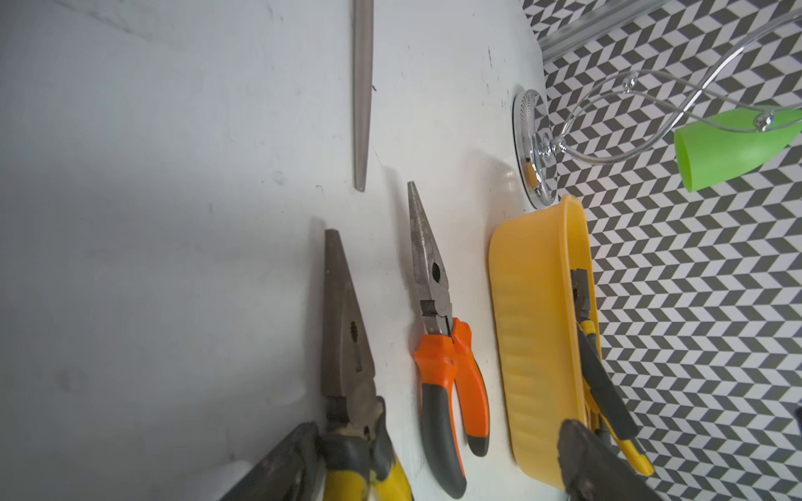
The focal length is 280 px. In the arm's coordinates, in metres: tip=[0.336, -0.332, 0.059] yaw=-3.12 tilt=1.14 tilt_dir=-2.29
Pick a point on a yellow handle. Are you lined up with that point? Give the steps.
Yellow handle: pixel (341, 482)
Spot straight below the gripper: (370, 417)
Gap right in the image ≈ -0.011 m
Gap up in the image ≈ -0.018 m
Image right, in the arm's axes = (cos(yaw), sin(yaw)) = (cos(-3.12), sin(-3.12)) = (-1.000, -0.022)
Image up, in the arm's axes = (-sin(yaw), cos(yaw)) = (0.022, -1.000)
Move = gap right × image right + gap up × image up = -0.011 × (-1.000, -0.022) + (-0.018) × (0.022, -1.000) = (0.011, 0.018) m
Goal = tip + move = (0.336, -0.332) + (0.011, 0.018) = (0.347, -0.314) m
Length of the move = √(0.011² + 0.018²) = 0.021 m
Lined up (within 0.02 m)? 0.021 ≥ 0.02, so no
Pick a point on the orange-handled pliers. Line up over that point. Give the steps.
Orange-handled pliers: pixel (444, 355)
Spot straight below the gripper: (370, 417)
Gap right in the image ≈ 0.046 m
Gap up in the image ≈ 0.021 m
Image right, in the arm's axes = (cos(yaw), sin(yaw)) = (cos(-3.12), sin(-3.12)) = (-1.000, -0.022)
Image up, in the arm's axes = (-sin(yaw), cos(yaw)) = (0.022, -1.000)
Move = gap right × image right + gap up × image up = 0.046 × (-1.000, -0.022) + 0.021 × (0.022, -1.000) = (-0.046, -0.022) m
Goal = tip + move = (0.336, -0.332) + (-0.046, -0.022) = (0.290, -0.354) m
Length of the move = √((-0.046)² + (-0.022)²) = 0.051 m
Lined up to begin with (within 0.02 m)? 0.051 ≥ 0.02, so no
